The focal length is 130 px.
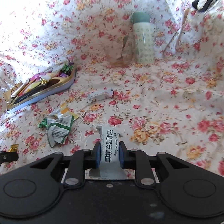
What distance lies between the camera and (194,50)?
290 mm

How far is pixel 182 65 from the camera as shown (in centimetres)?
33.2

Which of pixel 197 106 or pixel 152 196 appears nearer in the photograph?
pixel 152 196

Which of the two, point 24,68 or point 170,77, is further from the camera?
point 24,68

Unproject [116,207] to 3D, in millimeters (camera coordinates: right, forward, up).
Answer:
(2, 41, -38)

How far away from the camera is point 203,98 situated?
0.202 metres

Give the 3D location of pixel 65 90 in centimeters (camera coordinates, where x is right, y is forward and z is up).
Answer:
(-14.7, 38.3, 6.6)

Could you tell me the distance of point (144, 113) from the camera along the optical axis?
0.807 feet

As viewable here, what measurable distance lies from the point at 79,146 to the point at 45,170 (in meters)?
0.169

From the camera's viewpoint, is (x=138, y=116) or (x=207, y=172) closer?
(x=207, y=172)

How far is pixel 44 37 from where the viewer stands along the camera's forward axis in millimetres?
388

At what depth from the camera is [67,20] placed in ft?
1.136

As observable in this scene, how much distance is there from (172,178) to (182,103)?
0.714 ft

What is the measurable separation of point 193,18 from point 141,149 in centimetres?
37.5

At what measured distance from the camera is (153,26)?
1.218 feet

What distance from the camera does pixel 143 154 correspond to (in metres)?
0.088

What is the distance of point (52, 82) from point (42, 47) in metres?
0.216

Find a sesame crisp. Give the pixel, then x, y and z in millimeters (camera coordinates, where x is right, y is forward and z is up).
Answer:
[108, 148], at (-3, 122, -35)

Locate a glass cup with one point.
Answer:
[119,52]

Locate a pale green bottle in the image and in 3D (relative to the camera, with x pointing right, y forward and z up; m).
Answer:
(143, 39), at (0.105, 0.370, 0.239)
